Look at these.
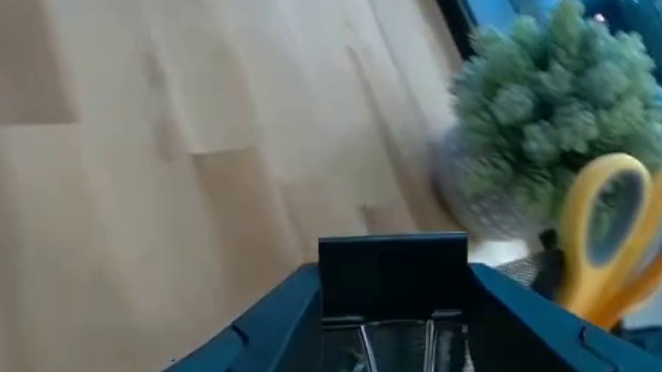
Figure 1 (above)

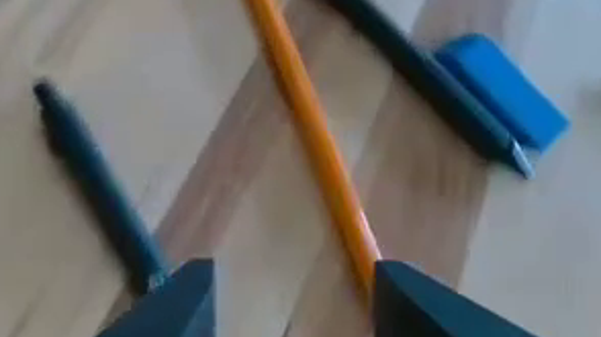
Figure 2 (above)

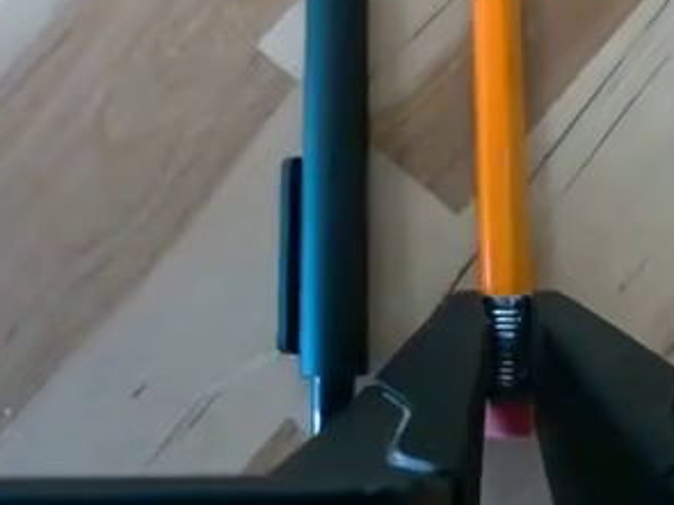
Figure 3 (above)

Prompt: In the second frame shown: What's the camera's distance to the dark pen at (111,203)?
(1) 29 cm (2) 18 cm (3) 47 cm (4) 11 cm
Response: (2) 18 cm

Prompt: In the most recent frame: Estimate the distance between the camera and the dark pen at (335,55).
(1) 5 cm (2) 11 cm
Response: (2) 11 cm

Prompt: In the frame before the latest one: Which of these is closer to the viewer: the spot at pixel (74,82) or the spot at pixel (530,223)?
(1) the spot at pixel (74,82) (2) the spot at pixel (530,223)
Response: (1) the spot at pixel (74,82)

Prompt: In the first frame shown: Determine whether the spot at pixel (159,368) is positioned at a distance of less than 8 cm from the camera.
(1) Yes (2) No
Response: (2) No

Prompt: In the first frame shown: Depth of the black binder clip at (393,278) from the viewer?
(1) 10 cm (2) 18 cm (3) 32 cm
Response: (1) 10 cm

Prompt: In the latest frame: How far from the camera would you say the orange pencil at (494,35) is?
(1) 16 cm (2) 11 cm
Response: (2) 11 cm

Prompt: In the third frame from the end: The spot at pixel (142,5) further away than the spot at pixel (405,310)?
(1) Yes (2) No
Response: (1) Yes

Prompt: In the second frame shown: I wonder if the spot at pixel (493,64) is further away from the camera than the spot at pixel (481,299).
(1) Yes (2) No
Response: (1) Yes

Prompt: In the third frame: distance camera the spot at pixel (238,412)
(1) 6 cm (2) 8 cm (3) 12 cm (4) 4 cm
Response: (3) 12 cm

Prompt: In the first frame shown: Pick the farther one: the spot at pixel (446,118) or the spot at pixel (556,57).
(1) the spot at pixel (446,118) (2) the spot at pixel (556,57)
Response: (1) the spot at pixel (446,118)

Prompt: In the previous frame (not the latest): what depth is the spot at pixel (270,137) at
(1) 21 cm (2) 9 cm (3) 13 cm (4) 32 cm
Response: (1) 21 cm

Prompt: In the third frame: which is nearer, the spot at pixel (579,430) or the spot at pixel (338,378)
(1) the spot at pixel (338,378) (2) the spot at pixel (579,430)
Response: (2) the spot at pixel (579,430)

